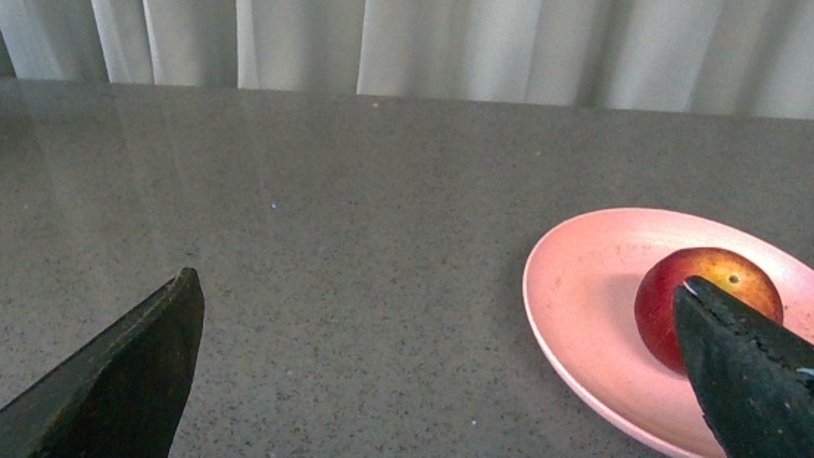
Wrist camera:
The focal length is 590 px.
Query: If the camera pans left, will the plate at (583, 271) drift toward the middle of the frame? Answer in JSON.
Result: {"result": "no"}
Query: Which side of the plate at (583, 271) do I nudge, right or left, so it ends up closer to the middle of the image? Answer in JSON.
Result: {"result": "right"}
Query: Do you disagree or agree: the gripper isn't to the left of the apple at (722, 265) in the wrist camera image. Answer in JSON.
Result: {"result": "disagree"}
